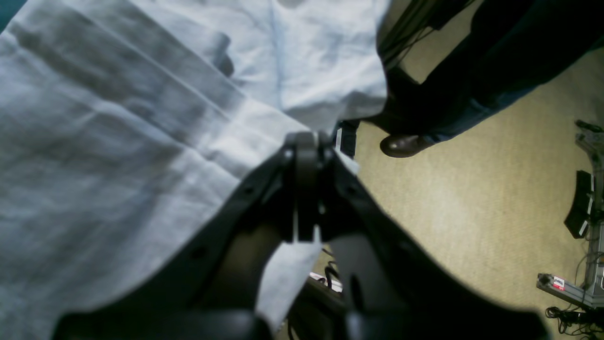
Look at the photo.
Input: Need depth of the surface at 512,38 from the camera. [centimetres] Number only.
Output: 65.3
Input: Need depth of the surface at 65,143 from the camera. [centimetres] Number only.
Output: 12.2
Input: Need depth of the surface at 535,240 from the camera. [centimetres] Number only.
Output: 140.2
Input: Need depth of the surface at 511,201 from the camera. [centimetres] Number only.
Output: 143.5
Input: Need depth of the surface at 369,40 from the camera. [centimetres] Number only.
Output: 21.8
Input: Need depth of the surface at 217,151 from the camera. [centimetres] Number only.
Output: 15.3
